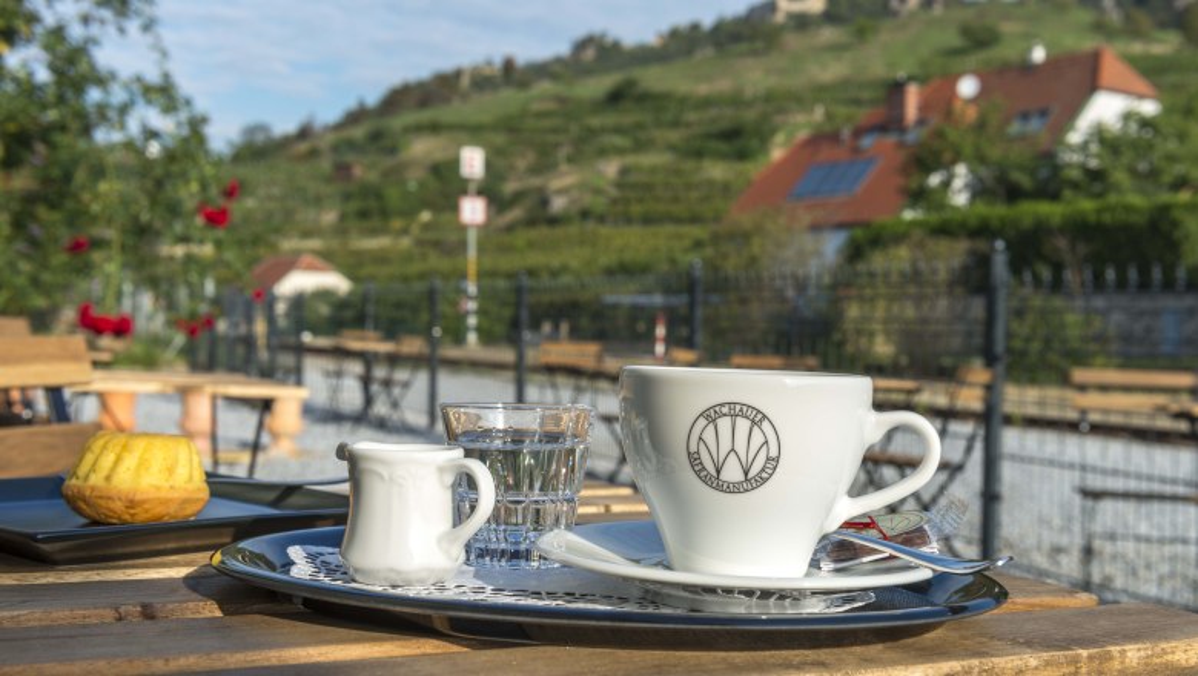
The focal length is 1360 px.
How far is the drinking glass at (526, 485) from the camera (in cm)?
120.0
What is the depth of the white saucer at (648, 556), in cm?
103.9
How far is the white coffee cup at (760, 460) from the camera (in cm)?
99.7
